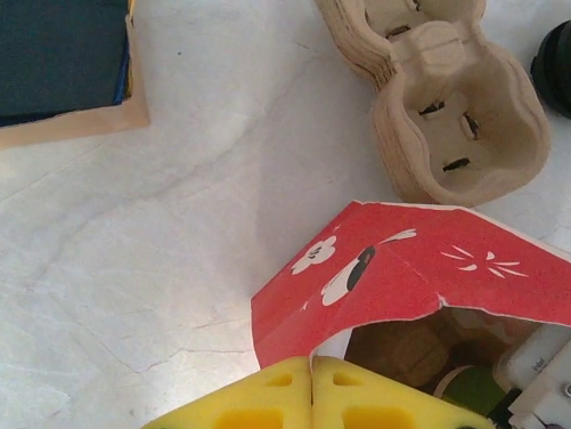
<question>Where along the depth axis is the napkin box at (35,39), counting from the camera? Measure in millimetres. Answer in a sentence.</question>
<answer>The distance between the lens and the napkin box at (35,39) is 303 mm.</answer>
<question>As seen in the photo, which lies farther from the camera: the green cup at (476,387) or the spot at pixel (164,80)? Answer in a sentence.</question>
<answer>Out of the green cup at (476,387) and the spot at pixel (164,80), the one further from the camera is the spot at pixel (164,80).</answer>
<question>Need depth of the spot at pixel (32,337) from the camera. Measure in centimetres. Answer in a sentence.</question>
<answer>Seen from the camera, the spot at pixel (32,337) lies at a depth of 32.5 cm.</answer>
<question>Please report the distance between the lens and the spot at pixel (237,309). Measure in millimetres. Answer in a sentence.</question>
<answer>The camera sees the spot at pixel (237,309) at a depth of 343 mm.</answer>
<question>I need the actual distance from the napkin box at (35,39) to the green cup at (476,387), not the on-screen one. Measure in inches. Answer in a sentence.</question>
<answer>Measured in 3D, the distance from the napkin box at (35,39) to the green cup at (476,387) is 14.3 in.</answer>
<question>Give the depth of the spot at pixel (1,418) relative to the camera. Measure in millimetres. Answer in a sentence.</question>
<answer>The depth of the spot at pixel (1,418) is 317 mm.</answer>
